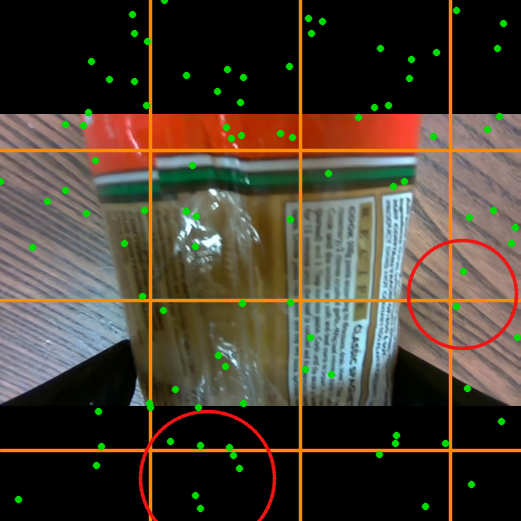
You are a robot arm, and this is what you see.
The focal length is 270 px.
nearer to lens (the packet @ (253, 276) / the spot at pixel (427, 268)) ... the packet @ (253, 276)
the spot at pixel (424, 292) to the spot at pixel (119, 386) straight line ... 11.0 centimeters
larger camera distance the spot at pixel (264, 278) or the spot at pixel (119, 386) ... the spot at pixel (119, 386)
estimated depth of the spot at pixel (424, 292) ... 9.7 centimeters
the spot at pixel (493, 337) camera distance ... 10.4 centimeters
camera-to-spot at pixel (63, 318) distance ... 9.4 centimeters
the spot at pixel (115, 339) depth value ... 9.7 centimeters
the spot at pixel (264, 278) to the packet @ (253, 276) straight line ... 0.3 centimeters
